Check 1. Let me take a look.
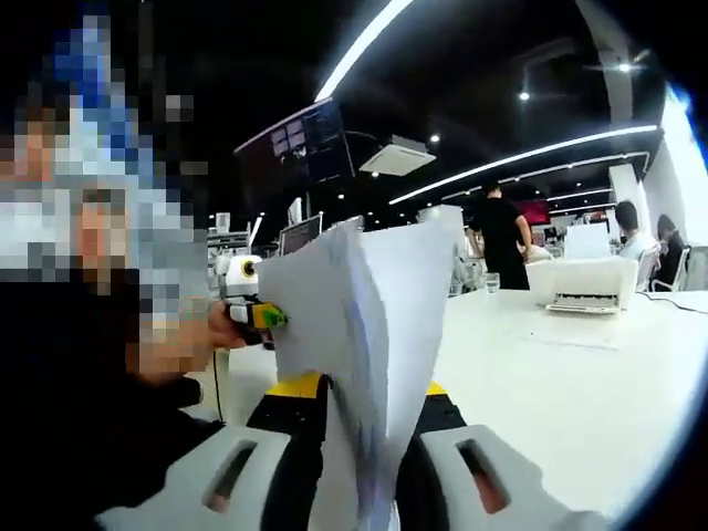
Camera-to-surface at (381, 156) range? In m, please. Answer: Roughly 3.09 metres.
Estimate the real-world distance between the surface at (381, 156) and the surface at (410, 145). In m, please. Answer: Roughly 0.47 metres.
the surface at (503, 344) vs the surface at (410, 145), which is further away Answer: The surface at (410, 145).
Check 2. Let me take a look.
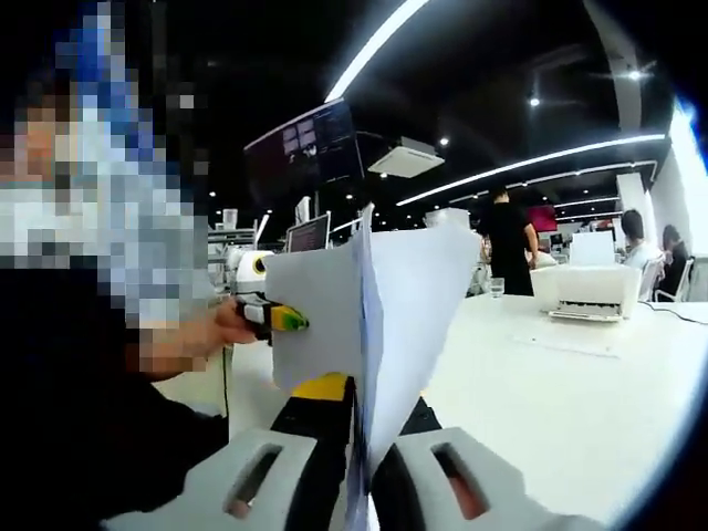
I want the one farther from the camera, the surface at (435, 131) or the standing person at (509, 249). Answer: The surface at (435, 131).
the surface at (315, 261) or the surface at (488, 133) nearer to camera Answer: The surface at (315, 261).
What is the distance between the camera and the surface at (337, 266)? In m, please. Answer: Roughly 0.22 metres.
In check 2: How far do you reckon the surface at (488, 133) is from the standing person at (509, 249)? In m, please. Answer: Roughly 2.32 metres.
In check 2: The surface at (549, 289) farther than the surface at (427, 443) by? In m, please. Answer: Roughly 0.51 metres.
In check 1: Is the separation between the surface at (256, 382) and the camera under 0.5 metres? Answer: Yep.
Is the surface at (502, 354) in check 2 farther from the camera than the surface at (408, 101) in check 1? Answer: Nope.
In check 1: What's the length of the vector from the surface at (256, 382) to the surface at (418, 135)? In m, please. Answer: Roughly 3.66 metres.
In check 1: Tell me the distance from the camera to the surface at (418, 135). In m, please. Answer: Roughly 3.02 metres.
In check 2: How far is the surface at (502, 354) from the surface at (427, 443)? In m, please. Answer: Roughly 0.44 metres.
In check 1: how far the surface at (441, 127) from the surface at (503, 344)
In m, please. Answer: Roughly 3.40 metres.
